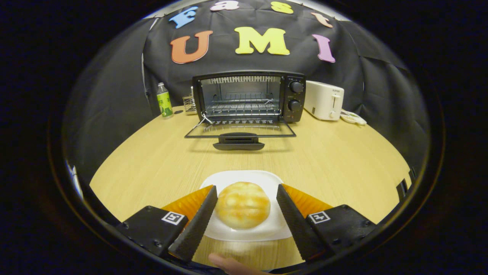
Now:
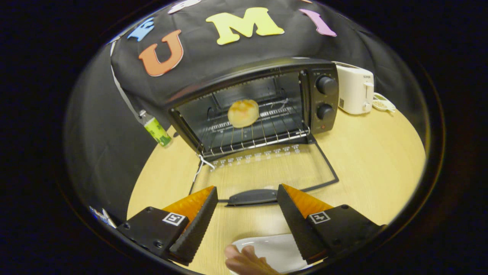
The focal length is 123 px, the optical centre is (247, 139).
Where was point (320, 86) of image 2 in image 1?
[292, 86]
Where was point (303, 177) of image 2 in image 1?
[271, 140]
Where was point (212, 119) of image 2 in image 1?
[215, 102]
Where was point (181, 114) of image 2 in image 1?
[202, 86]
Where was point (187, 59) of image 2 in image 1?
[208, 57]
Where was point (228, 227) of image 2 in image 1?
[207, 164]
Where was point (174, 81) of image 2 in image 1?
[190, 71]
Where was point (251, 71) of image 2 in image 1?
[253, 71]
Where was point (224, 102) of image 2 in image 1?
[226, 95]
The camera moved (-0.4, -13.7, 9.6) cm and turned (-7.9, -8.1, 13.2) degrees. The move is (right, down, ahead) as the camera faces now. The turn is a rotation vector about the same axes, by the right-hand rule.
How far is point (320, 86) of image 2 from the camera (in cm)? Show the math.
In image 1: (292, 86)
Lens distortion: too large to triangulate
Depth ≈ 16.0 cm
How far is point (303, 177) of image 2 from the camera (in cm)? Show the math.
In image 1: (271, 140)
Lens distortion: too large to triangulate
Depth ≈ 19.9 cm
